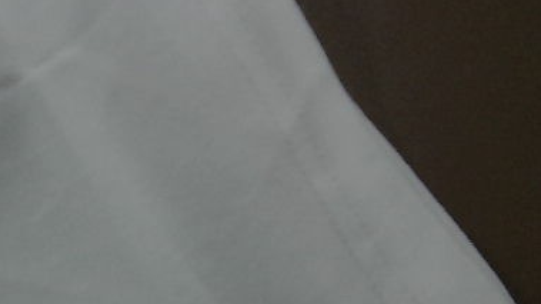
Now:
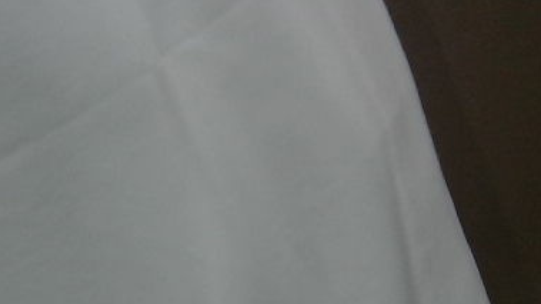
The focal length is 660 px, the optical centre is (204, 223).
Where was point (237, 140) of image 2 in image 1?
[141, 179]
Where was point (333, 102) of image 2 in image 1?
[252, 135]
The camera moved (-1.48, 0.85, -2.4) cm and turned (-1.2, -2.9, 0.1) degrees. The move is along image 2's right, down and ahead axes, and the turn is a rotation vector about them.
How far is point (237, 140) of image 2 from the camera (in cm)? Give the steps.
In image 1: (141, 179)
Lens distortion: small
With the camera's turn undone = (141, 179) rotated by (1.2, 2.9, -0.1) degrees = (174, 165)
Shift in x = 174 - 237 = -63 px
Pixels from centre = 174 - 204 = -30 px
Depth = (focal length * move right - pixels from centre * move ahead) / shift = (660 * (-1.48) - (-30) * (-2.4)) / (-63) = (-976.8 - 72) / (-63) = -1048.8 / (-63) = 16.6 cm
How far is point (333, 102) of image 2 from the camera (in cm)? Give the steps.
In image 1: (252, 135)
Lens distortion: small
With the camera's turn undone = (252, 135) rotated by (1.2, 2.9, -0.1) degrees = (286, 120)
Shift in x = 286 - 333 = -47 px
Pixels from centre = 286 - 204 = 82 px
Depth = (focal length * move right - pixels from centre * move ahead) / shift = (660 * (-1.48) - 82 * (-2.4)) / (-47) = (-976.8 - (-196.8)) / (-47) = -780 / (-47) = 16.6 cm
